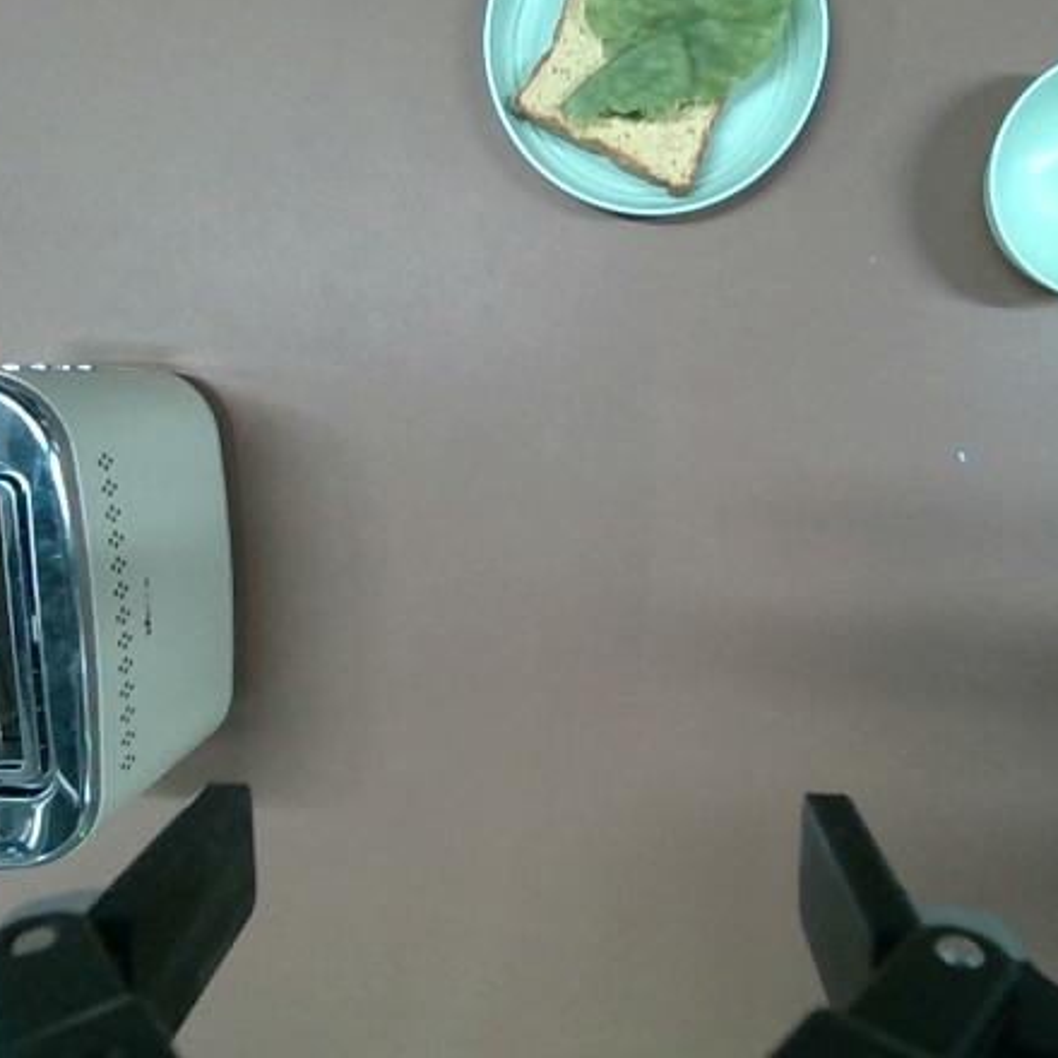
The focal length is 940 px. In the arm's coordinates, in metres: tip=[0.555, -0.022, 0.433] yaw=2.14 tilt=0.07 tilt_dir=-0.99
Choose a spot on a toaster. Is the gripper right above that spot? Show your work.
Toaster: pixel (54, 494)
Going straight down, the gripper lands at: (616, 527)
Offset right in the picture ≈ -0.257 m
Offset up in the picture ≈ 0.042 m
Picture right, in the arm's axes = (cos(yaw), sin(yaw)) = (cos(2.14), sin(2.14)) = (-0.539, 0.842)
Picture up, in the arm's axes = (-sin(yaw), cos(yaw)) = (-0.842, -0.539)
Move = offset right · picture right + offset up · picture up = -0.257 · (-0.539, 0.842) + 0.042 · (-0.842, -0.539) = (0.103, -0.239) m
Target = tip + move = (0.555, -0.022) + (0.103, -0.239) = (0.658, -0.261) m
Distance to move = √(0.103² + (-0.239)²) = 0.260 m
Lined up (within 0.02 m)? 0.260 ≥ 0.02, so no
